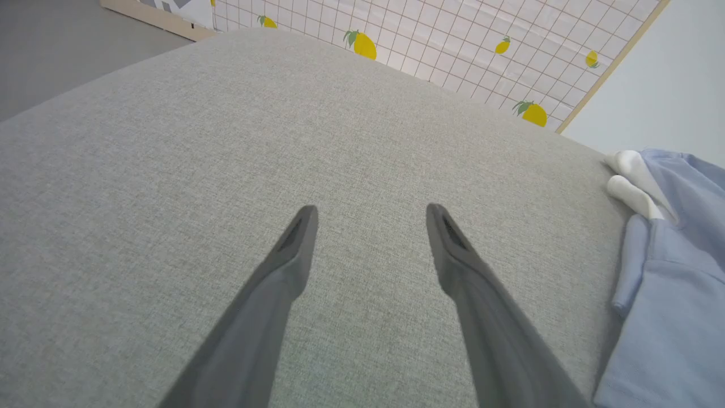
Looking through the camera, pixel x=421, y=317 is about 16 centimeters away.
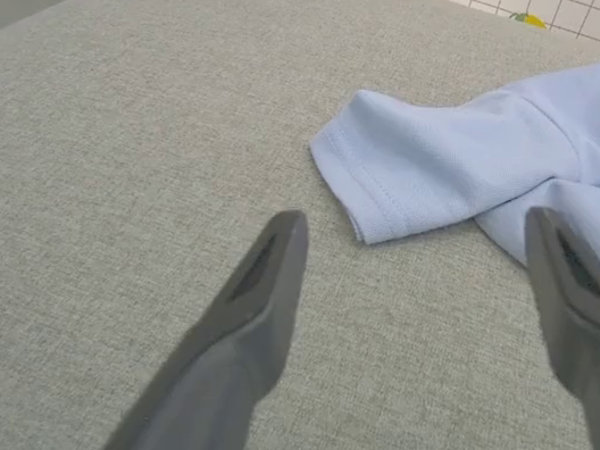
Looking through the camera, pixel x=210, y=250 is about 23 centimeters away.
